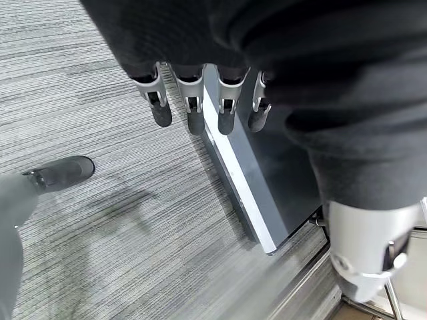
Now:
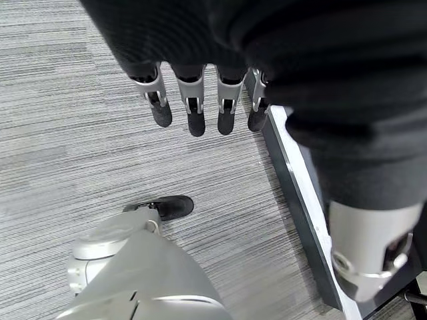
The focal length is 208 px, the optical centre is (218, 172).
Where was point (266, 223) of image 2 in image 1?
[189, 177]
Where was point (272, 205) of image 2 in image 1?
[194, 158]
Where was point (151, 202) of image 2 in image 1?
[32, 170]
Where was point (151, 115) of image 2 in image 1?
[14, 57]
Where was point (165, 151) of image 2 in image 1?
[44, 104]
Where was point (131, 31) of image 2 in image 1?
on the gripper
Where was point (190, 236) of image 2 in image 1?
[99, 203]
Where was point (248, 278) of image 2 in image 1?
[174, 233]
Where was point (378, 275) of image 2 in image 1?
on the gripper
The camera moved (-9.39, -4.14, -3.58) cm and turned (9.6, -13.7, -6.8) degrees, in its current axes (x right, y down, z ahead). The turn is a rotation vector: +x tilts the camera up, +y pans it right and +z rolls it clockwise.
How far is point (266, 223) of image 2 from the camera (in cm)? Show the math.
Same point in image 1: (189, 177)
Lens distortion: small
Without the rotation = (189, 177) rotated by (-9.6, 13.7, 6.8) degrees = (236, 212)
Disparity in x = 236 - 266 = -30 px
Pixels from centre = 236 - 218 = 18 px
Depth = (focal length × move right - pixels from centre × move ahead) / disparity = (208 × (-9.39) - 18 × (-3.58)) / (-30) = (-1953.12 - (-64.44)) / (-30) = -1888.68 / (-30) = 63.0 cm
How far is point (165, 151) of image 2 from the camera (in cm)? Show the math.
Same point in image 1: (44, 104)
Lens distortion: small
Without the rotation = (44, 104) rotated by (-9.6, 13.7, 6.8) degrees = (126, 134)
Disparity in x = 126 - 165 = -39 px
Pixels from centre = 126 - 218 = -92 px
Depth = (focal length × move right - pixels from centre × move ahead) / disparity = (208 × (-9.39) - (-92) × (-3.58)) / (-39) = (-1953.12 - 329.36) / (-39) = -2282.48 / (-39) = 58.5 cm
